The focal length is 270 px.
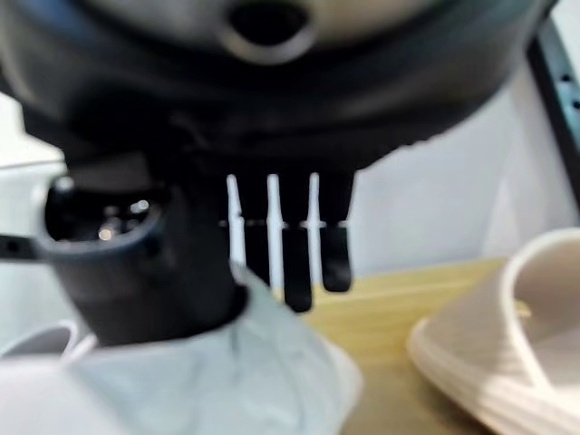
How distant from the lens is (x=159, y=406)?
52 millimetres

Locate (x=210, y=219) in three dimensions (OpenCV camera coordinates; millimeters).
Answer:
(-19, -2, 66)

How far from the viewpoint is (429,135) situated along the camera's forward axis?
59 mm

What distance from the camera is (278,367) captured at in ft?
0.235

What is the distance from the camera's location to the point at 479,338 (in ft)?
0.383

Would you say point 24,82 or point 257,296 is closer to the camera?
point 24,82

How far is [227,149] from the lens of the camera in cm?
5.7

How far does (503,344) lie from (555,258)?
0.072 meters

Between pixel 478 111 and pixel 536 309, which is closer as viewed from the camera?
pixel 478 111

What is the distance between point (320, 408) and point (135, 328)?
55mm

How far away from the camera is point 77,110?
0.155ft

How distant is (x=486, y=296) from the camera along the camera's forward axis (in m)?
0.125

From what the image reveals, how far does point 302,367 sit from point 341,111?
0.068m

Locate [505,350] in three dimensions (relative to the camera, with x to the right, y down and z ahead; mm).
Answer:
(82, 47, 104)

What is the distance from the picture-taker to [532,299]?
15.3 centimetres

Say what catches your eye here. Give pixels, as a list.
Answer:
- wooden shelf [400,318]

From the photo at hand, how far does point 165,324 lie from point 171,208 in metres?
0.026
